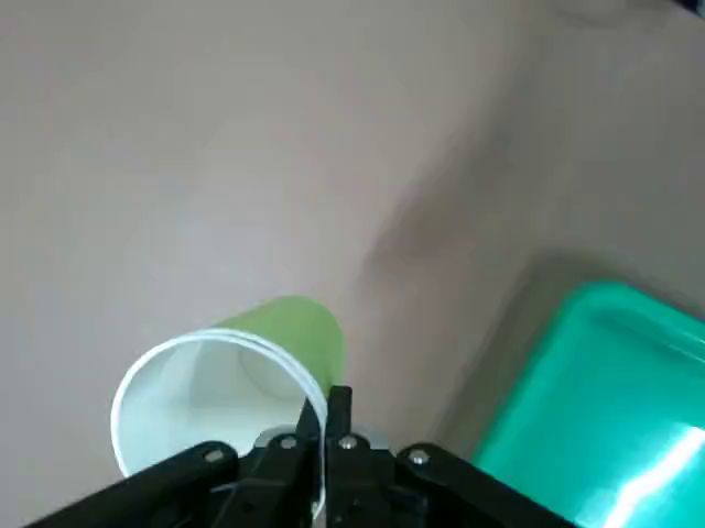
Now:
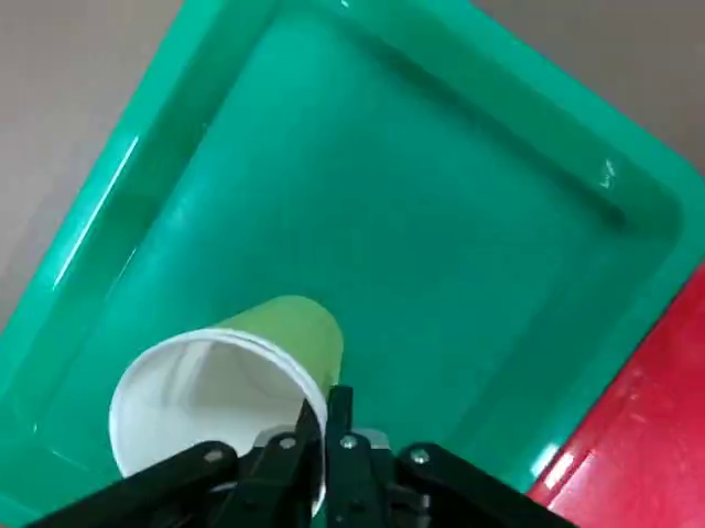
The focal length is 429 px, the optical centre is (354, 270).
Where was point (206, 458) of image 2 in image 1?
on the gripper
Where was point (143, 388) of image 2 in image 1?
moved
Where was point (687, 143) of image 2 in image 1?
out of view
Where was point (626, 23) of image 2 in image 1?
out of view
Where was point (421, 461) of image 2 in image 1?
on the gripper
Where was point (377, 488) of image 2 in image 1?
on the gripper
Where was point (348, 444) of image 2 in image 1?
on the gripper
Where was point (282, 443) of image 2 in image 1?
on the gripper
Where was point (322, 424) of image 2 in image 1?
on the gripper
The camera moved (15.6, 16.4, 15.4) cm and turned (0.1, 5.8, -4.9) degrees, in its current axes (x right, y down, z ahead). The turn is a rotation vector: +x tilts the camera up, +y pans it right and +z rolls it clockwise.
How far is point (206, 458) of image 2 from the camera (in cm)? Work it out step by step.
In image 1: it moves with the camera, so can't triangulate
Estimated depth ≈ 10.2 cm
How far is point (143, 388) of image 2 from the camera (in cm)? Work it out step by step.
In image 1: it moved, so can't triangulate
Estimated depth ≈ 14.0 cm
